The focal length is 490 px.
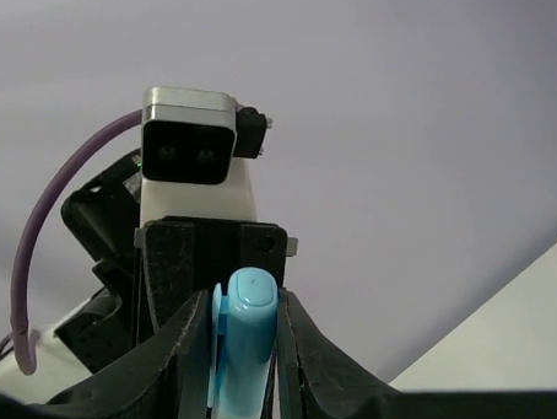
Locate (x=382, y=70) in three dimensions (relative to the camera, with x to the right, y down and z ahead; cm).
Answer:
(14.3, -19.1, 68.7)

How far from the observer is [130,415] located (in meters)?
0.06

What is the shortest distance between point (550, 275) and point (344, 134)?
324 millimetres

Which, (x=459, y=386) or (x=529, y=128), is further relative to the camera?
(x=529, y=128)

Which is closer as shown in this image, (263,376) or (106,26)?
(263,376)

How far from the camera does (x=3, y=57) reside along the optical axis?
636mm

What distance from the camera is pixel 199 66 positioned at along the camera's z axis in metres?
0.66

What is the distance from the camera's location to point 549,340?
52.9cm

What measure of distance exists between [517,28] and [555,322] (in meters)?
0.40

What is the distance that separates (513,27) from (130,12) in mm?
520

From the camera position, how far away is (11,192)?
25.93 inches

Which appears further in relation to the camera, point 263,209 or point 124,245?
point 263,209

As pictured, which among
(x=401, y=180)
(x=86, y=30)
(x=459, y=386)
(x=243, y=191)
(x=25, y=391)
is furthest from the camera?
(x=401, y=180)

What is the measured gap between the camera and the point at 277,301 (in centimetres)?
13.6

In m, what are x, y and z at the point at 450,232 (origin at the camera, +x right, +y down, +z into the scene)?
(0.255, 0.035, 0.727)

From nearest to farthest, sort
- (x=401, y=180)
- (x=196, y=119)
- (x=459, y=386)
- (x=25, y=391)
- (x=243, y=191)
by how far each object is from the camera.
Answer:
(x=196, y=119)
(x=243, y=191)
(x=25, y=391)
(x=459, y=386)
(x=401, y=180)

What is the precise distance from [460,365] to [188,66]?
20.53 inches

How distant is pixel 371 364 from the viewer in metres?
0.75

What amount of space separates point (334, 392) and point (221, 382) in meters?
0.07

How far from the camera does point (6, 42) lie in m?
0.63

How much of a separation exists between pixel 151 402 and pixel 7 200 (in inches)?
27.18

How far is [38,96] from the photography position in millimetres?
647

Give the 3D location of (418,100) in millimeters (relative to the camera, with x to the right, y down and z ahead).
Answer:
(196, -152, 697)
